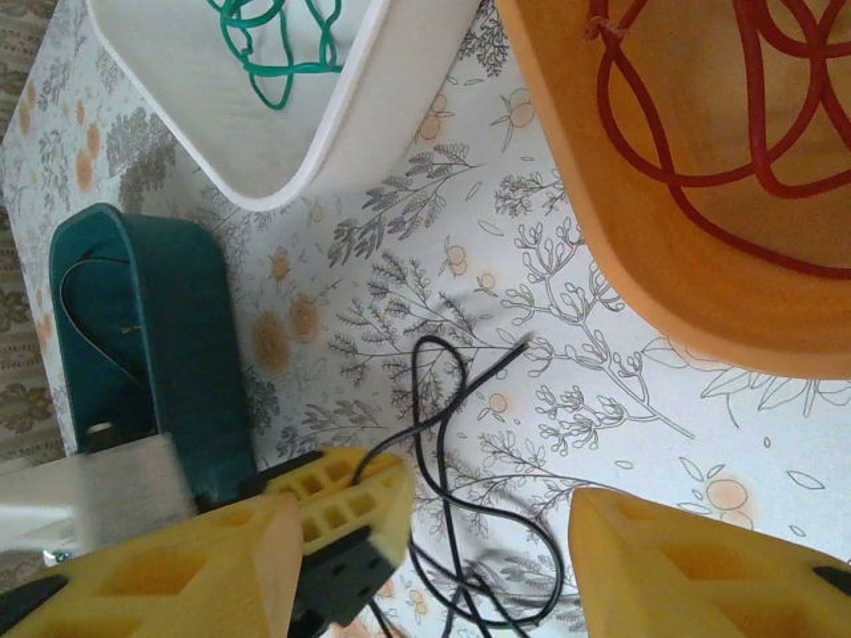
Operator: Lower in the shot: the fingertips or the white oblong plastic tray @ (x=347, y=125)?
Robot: The fingertips
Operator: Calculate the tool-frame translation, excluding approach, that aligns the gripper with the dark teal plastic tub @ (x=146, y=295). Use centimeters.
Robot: Left by 16.7 cm, then down by 4.6 cm
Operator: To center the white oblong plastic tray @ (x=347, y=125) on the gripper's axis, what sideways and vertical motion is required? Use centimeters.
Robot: Left by 3.0 cm, then up by 5.5 cm
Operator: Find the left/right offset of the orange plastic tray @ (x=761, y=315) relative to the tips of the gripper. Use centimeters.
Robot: Right by 8.8 cm
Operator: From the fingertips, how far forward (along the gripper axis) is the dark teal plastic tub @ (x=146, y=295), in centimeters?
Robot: 21.5 cm
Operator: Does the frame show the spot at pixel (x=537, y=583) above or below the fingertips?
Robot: Below
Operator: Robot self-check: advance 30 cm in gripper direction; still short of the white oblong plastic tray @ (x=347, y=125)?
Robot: Nope
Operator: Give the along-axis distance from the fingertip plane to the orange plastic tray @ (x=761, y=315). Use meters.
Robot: 0.054 m
